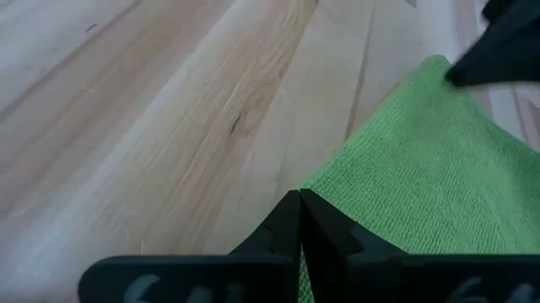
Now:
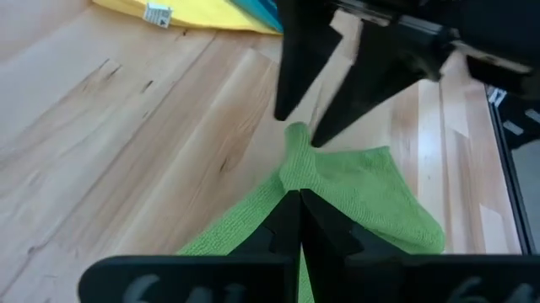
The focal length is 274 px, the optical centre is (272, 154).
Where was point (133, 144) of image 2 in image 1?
[65, 75]
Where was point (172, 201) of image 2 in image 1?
[138, 187]
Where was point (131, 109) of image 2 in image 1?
[66, 14]
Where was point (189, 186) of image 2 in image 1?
[173, 159]
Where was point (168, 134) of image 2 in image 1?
[136, 64]
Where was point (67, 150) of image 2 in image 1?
out of view
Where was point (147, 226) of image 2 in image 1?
[80, 239]
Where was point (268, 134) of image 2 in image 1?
[306, 82]
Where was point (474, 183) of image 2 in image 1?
out of view
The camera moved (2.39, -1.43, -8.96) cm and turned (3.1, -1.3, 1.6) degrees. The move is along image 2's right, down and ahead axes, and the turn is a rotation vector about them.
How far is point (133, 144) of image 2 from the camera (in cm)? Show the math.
In image 1: (65, 75)
Lens distortion: small
Corrected for the turn = (65, 75) rotated by (-3.1, 1.3, -1.6) degrees = (75, 98)
Parallax in x = 75 - 133 = -58 px
Pixels from centre = 75 - 272 = -197 px
Depth = (focal length × move right - pixels from centre × move ahead) / parallax = (274 × 2.39 - (-197) × (-8.96)) / (-58) = (654.86 - 1765.12) / (-58) = -1110.26 / (-58) = 19.1 cm
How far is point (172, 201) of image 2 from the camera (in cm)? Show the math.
In image 1: (138, 187)
Lens distortion: small
Corrected for the turn = (138, 187) rotated by (-3.1, 1.3, -1.6) degrees = (146, 205)
Parallax in x = 146 - 172 = -26 px
Pixels from centre = 146 - 272 = -126 px
Depth = (focal length × move right - pixels from centre × move ahead) / parallax = (274 × 2.39 - (-126) × (-8.96)) / (-26) = (654.86 - 1128.96) / (-26) = -474.1 / (-26) = 18.2 cm
